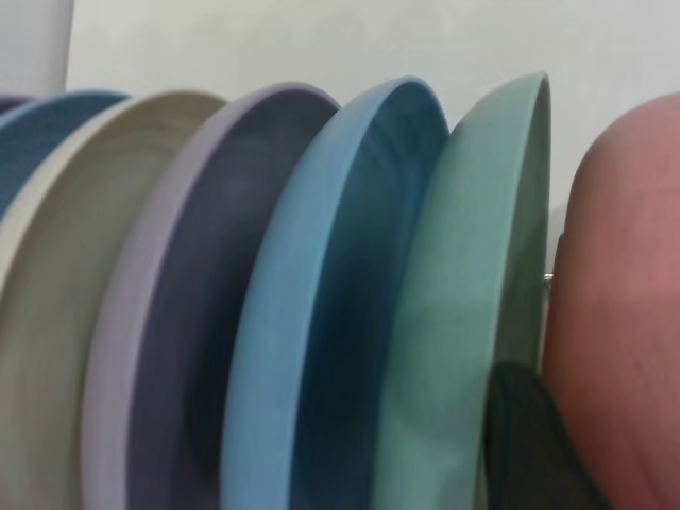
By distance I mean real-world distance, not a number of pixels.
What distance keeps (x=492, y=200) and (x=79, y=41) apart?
352mm

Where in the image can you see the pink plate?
(627, 319)

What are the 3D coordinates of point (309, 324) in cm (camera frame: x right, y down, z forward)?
(-0.8, 1.3, 13.4)

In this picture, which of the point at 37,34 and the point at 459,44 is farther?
the point at 37,34

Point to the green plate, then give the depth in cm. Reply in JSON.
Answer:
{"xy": [468, 319], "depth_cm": 13.3}

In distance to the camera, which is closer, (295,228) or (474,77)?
(295,228)

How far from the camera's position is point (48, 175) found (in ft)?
0.58

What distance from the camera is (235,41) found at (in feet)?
1.24

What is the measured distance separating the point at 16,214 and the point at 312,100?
10.8cm

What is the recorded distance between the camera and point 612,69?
1.047ft

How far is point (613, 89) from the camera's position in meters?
0.32

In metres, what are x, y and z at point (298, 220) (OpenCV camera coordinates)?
(-0.011, -0.010, 0.146)

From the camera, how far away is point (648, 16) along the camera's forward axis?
0.32m

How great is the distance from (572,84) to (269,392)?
0.26 meters

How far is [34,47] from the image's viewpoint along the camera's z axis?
411 millimetres

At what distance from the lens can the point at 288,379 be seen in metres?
0.13

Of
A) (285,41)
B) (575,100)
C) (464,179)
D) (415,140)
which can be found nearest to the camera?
(464,179)

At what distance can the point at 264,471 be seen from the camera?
0.427ft

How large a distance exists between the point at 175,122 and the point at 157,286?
0.11 m
